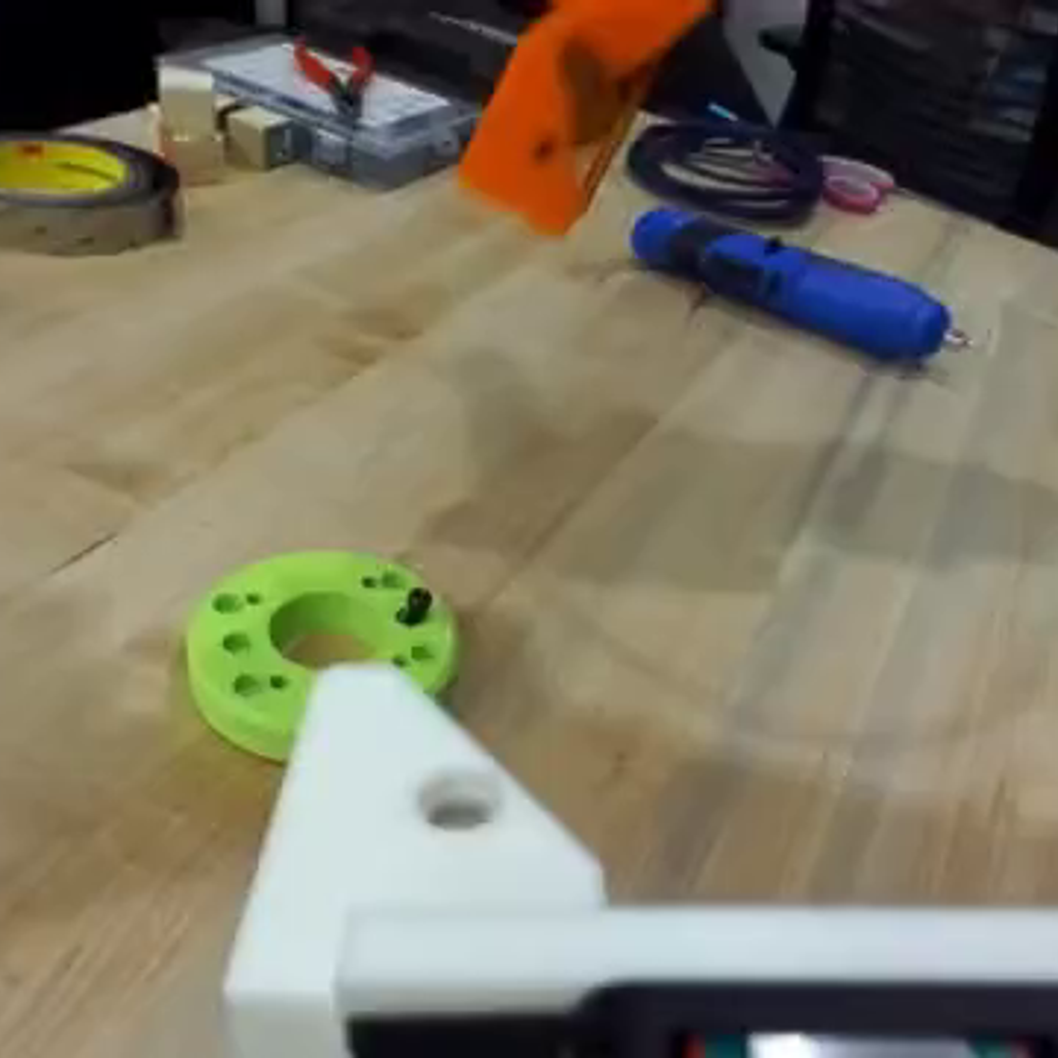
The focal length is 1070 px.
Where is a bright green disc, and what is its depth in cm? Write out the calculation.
Location: (307, 598)
Edge pixels: (195, 694), (410, 599)
Span in the image = sqrt((410 - 195)^2 + (694 - 599)^2) = 235 px
True span: about 7.8 cm
Distance from the camera = focal length * true span / span in the image = 1070 * 7.8 / 235 = 35.5 cm
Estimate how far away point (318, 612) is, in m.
0.374
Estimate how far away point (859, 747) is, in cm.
39.0
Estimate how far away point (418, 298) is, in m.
0.603
